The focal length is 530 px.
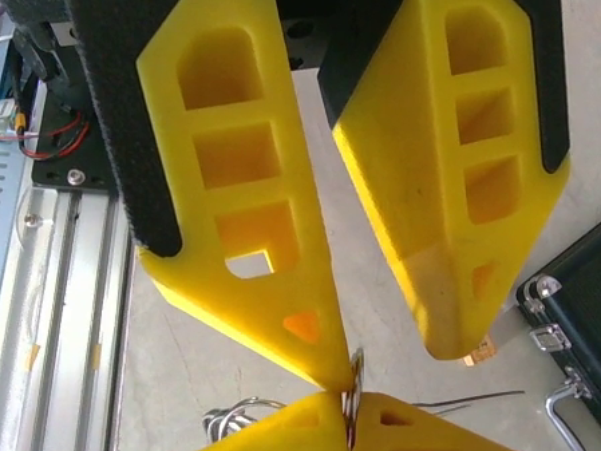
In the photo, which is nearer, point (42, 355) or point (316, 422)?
point (316, 422)

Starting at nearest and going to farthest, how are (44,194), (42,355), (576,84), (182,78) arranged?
(182,78) < (42,355) < (44,194) < (576,84)

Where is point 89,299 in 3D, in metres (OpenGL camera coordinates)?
(-0.172, -0.060, -0.442)

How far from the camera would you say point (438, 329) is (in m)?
0.095

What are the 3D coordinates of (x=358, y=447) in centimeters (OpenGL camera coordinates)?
(0.8, -3.0, -7.1)

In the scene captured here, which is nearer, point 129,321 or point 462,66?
point 462,66

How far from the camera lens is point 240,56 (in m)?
0.076

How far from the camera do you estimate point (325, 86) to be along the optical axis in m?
0.135

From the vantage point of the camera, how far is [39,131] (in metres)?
0.471

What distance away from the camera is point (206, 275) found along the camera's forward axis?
2.95 inches

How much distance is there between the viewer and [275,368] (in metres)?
0.452

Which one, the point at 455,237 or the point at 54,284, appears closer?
the point at 455,237

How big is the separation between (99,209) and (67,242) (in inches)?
1.50

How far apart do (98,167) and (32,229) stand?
7.3 centimetres

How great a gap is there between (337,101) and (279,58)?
0.054 metres

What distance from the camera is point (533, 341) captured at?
0.509 meters

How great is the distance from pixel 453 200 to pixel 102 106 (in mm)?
53

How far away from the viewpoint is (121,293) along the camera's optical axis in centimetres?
44.9

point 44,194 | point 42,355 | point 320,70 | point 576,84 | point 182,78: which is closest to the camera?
point 182,78

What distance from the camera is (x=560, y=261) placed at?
0.491 m

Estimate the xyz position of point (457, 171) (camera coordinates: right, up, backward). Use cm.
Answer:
(2.5, 0.9, -8.3)

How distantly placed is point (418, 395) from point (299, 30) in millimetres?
415

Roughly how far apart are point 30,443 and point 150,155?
1.354 ft
